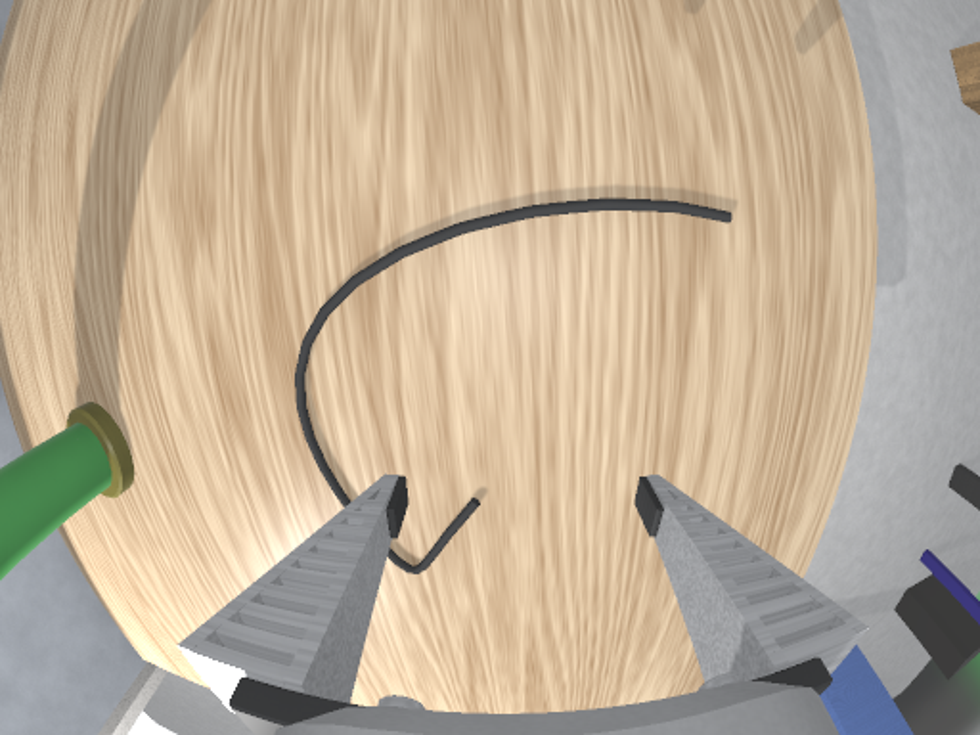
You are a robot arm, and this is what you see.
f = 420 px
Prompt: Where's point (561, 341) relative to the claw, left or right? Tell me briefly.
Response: Hmm, right.

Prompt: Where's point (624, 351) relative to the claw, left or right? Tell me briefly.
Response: Hmm, right.

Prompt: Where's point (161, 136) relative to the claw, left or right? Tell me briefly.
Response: Hmm, left.

